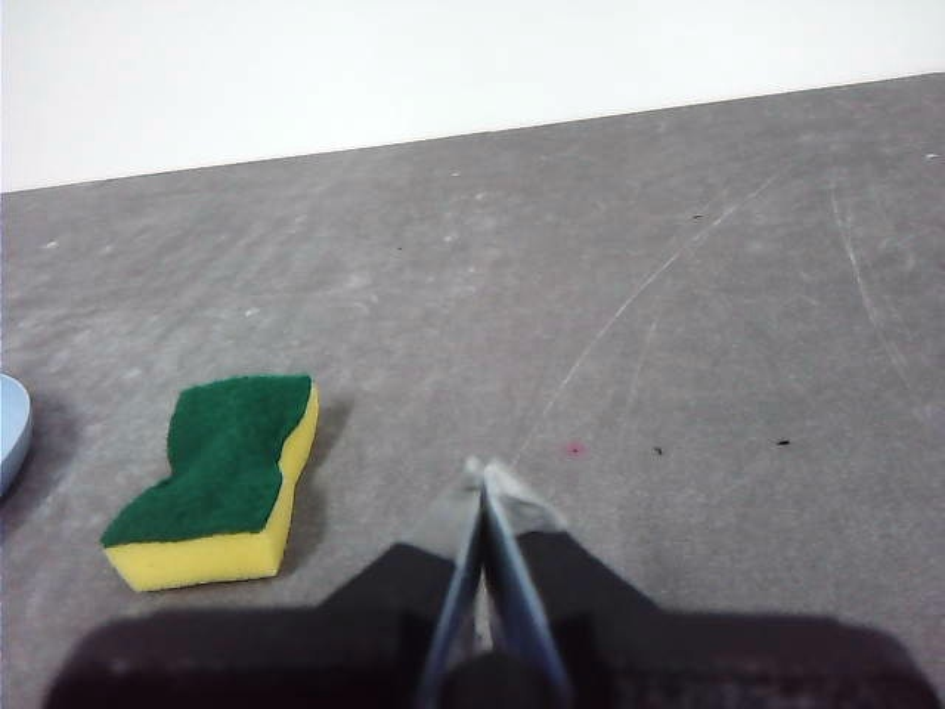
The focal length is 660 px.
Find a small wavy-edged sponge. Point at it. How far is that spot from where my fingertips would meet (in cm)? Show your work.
Where the fingertips would meet: at (483, 481), depth ≈ 13.4 cm
Small wavy-edged sponge: at (211, 523), depth ≈ 25.9 cm
Forward = object depth - fingertip depth = 25.9 - 13.4 = 12.5 cm
Right of the fingertips ≈ -10.5 cm
Down from the fingertips ≈ 4.0 cm
Straight-line distance = sqrt(forward^2 + right^2 + down^2) = sqrt(12.5^2 + (-10.5)^2 + 4.0^2) = 16.8 cm
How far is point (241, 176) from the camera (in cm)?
76.0
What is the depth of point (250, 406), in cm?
31.5
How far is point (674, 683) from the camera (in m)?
0.053
